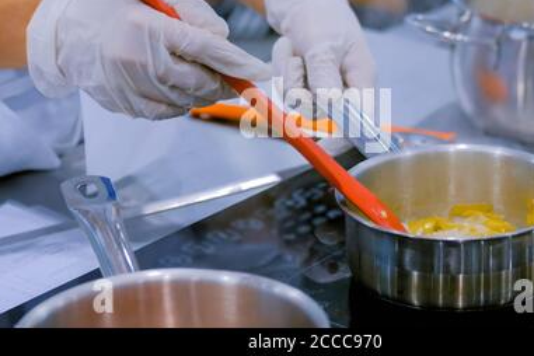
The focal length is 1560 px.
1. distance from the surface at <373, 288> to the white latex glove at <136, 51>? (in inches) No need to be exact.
about 10in
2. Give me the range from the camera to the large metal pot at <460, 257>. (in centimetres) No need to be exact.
about 105cm
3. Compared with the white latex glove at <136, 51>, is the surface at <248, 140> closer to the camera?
no
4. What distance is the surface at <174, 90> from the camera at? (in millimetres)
about 1198mm
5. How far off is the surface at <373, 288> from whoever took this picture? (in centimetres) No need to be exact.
about 109cm
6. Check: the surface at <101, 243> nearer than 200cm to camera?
yes
